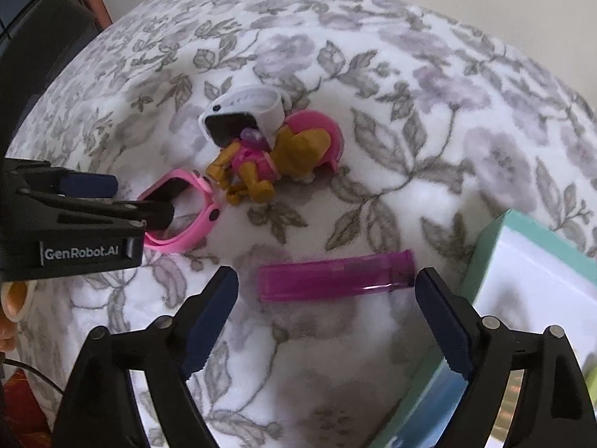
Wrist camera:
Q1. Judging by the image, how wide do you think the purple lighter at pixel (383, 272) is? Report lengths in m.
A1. 0.019 m wide.

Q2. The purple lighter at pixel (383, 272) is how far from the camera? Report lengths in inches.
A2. 4.7 in from the camera.

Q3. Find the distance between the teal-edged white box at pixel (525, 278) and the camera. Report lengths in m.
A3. The teal-edged white box at pixel (525, 278) sits about 0.115 m away.

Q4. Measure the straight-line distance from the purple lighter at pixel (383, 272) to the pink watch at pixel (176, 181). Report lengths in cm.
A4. 13.2 cm or so.

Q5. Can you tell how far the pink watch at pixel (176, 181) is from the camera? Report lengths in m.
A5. About 0.143 m from the camera.

